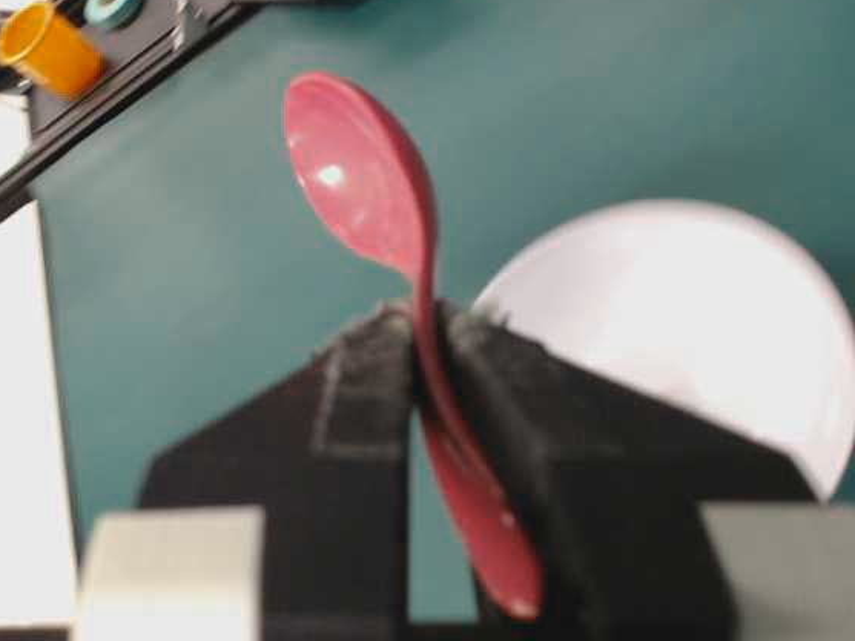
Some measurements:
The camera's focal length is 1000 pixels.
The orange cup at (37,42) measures 2.0 inches across.
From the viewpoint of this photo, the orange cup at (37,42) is 29.4 inches away.
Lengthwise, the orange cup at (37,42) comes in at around 3.2 inches.
